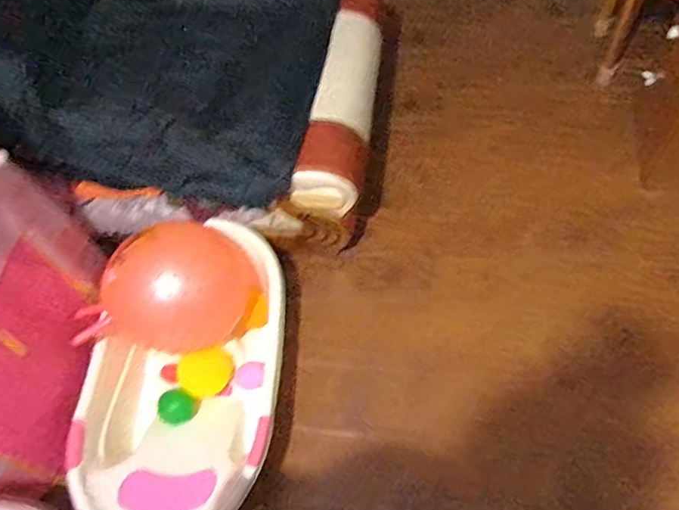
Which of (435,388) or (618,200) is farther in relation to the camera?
(618,200)

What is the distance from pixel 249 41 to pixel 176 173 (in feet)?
1.429

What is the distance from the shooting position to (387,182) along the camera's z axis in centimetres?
193.2

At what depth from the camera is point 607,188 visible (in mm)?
2045

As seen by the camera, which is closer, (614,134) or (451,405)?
(451,405)

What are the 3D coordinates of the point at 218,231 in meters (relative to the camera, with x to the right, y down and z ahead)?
(-0.374, -0.073, 1.666)

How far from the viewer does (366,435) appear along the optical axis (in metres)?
1.610

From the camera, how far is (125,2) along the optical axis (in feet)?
4.598

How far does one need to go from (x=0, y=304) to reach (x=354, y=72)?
1190 mm

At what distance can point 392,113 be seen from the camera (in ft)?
6.927

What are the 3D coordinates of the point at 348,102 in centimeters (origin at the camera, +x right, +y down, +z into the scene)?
(3.2, -49.6, 175.0)

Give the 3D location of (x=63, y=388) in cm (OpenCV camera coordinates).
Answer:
(-71.5, 34.7, 140.4)

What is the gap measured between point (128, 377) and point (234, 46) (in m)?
0.972

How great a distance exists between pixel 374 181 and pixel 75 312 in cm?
110.4

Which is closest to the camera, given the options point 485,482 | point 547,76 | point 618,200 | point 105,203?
point 485,482

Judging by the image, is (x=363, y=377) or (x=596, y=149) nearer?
(x=363, y=377)

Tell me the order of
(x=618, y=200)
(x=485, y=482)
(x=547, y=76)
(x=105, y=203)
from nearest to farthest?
(x=485, y=482), (x=105, y=203), (x=618, y=200), (x=547, y=76)

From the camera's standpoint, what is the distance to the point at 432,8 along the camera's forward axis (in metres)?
2.438

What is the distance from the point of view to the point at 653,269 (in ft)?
6.128

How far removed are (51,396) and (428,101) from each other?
1615 mm

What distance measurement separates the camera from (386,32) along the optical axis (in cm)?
226.7

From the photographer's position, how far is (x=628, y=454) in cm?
148.9

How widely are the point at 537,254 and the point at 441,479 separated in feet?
2.649
